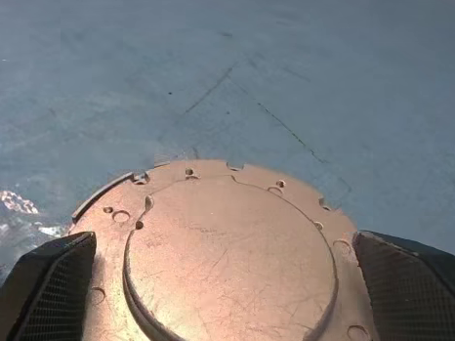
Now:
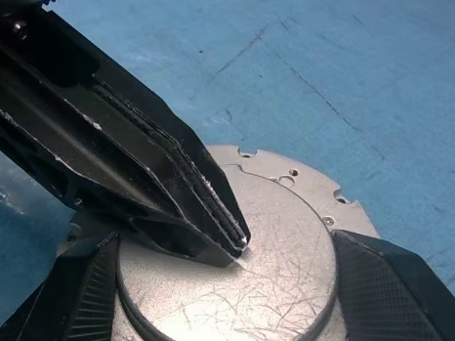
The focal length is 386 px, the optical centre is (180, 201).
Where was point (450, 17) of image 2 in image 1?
[412, 47]
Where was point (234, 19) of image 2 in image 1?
[203, 59]
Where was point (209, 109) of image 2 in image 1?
[176, 149]
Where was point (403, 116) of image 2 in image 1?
[369, 146]
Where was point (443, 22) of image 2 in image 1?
[406, 52]
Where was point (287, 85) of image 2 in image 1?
[254, 121]
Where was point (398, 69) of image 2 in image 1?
[364, 100]
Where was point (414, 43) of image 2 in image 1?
[378, 73]
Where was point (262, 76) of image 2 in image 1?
[229, 113]
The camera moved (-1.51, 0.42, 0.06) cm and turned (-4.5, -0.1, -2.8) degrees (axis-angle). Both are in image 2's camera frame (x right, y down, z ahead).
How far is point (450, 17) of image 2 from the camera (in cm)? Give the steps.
In image 1: (412, 47)
Lens distortion: small
With the camera's turn undone = (412, 47) rotated by (4.5, 0.1, 2.8) degrees = (429, 23)
Shift in x = 429 − 450 = -21 px
Pixels from centre = 429 − 180 = 249 px
Depth = (focal length × move right − pixels from centre × move ahead) / shift = (386 × (-1.51) − 249 × 0.06) / (-21) = (-582.86 − 14.94) / (-21) = -597.8 / (-21) = 28.5 cm
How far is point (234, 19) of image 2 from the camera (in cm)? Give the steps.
In image 1: (203, 59)
Lens distortion: small
With the camera's turn undone = (203, 59) rotated by (4.5, 0.1, 2.8) degrees = (212, 25)
Shift in x = 212 − 234 = -22 px
Pixels from centre = 212 − 180 = 32 px
Depth = (focal length × move right − pixels from centre × move ahead) / shift = (386 × (-1.51) − 32 × 0.06) / (-22) = (-582.86 − 1.92) / (-22) = -584.78 / (-22) = 26.6 cm
